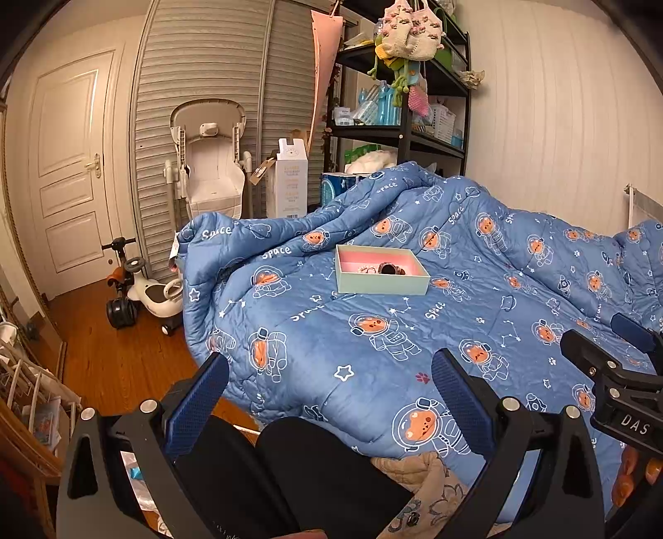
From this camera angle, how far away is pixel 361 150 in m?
1.822

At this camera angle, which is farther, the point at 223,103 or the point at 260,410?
the point at 223,103

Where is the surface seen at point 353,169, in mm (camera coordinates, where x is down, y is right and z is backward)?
(-487, 100, -1051)

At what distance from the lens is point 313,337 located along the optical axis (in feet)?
1.275

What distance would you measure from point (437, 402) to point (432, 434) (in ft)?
0.164

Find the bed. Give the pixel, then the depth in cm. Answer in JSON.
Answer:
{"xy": [373, 365], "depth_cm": 34.4}

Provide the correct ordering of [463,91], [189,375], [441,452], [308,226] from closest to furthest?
[441,452]
[308,226]
[189,375]
[463,91]

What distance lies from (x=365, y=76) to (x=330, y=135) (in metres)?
1.191

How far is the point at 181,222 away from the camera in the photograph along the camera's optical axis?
127.5 cm

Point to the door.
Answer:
[68,162]

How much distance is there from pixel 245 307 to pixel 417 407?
346 millimetres

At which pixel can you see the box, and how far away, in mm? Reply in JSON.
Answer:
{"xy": [381, 282], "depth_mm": 523}

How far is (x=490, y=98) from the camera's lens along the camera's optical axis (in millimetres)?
1068

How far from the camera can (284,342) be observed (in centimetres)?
38.1

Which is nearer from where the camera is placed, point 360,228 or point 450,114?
point 360,228

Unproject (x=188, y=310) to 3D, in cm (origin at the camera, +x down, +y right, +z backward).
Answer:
(6.5, -29.5, -46.6)

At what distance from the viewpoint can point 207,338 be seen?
47.4 cm

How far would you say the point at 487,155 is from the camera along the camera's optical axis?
4.130 feet

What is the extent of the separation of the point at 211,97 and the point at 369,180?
4.139ft

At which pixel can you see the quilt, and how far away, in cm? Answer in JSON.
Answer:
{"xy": [373, 331], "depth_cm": 41.2}

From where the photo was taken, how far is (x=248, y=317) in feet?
1.456
